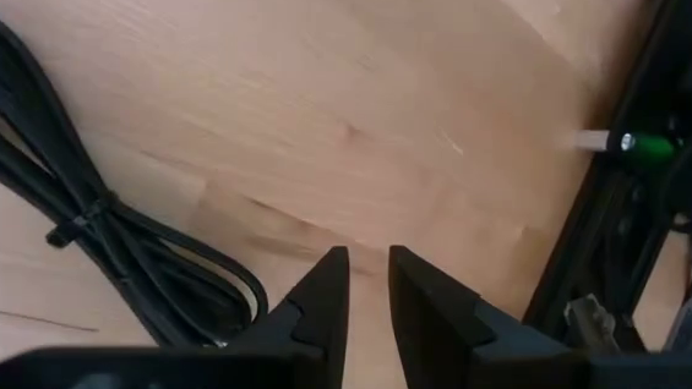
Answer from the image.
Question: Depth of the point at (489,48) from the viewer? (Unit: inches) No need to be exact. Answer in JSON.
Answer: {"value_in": 8}

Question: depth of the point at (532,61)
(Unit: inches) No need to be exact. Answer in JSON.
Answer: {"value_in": 8}

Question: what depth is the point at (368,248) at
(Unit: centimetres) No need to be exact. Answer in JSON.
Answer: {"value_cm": 19}

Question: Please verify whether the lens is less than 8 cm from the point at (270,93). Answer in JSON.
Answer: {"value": false}

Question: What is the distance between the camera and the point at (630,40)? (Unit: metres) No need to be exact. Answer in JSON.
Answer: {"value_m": 0.24}

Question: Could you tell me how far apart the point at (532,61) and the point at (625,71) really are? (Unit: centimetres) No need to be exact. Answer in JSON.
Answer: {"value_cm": 8}

